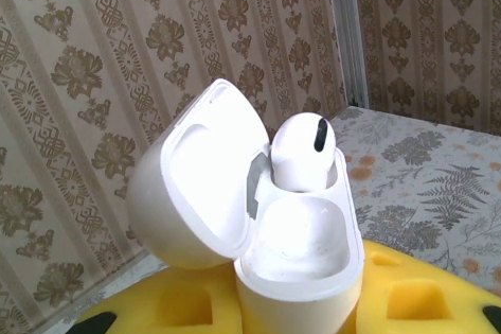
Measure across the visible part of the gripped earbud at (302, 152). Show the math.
Real size ≈ 1.5 cm
Opposite edges: (271, 152), (334, 152)
Size in pixels = 334 - 271 = 63 px
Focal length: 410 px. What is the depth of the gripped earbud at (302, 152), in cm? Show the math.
Depth = focal length · real size / size in pixels = 410 · 1.5 / 63 = 9.8 cm
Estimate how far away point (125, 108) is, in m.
0.618
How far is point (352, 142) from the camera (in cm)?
82.6
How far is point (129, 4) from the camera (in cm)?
59.6
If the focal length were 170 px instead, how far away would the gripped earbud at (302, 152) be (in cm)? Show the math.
Depth = focal length · real size / size in pixels = 170 · 1.5 / 63 = 4.0 cm
